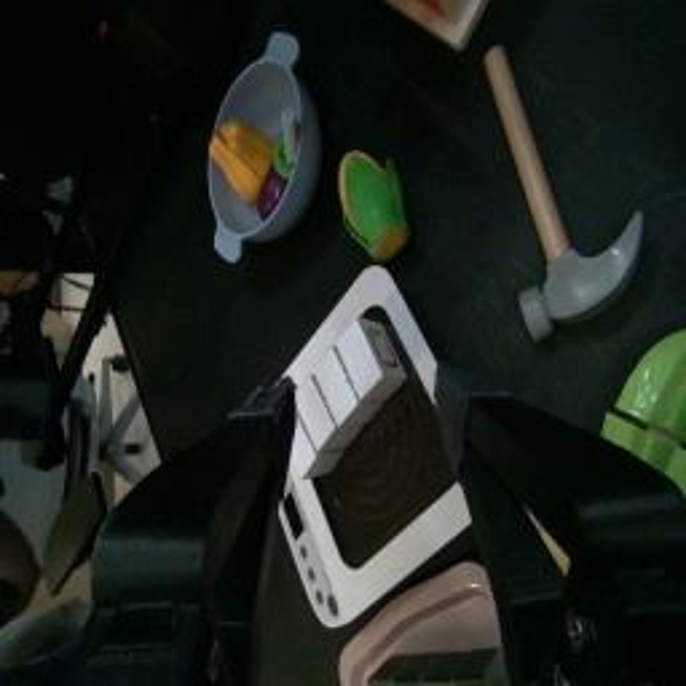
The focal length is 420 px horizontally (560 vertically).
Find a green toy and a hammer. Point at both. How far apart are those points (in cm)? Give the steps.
Green toy: pixel (371, 194), depth: about 31.5 cm
Hammer: pixel (577, 288), depth: about 24.4 cm
Difference in the image plane: about 13.0 cm
Depth difference = 31.5 - 24.4 = 7.1 cm
Distance = sqrt(difference in the image plane^2 + depth difference^2) = sqrt(13.0^2 + 7.1^2) = 14.8 cm
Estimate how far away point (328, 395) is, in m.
0.287
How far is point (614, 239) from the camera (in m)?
0.258
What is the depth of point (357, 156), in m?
0.329
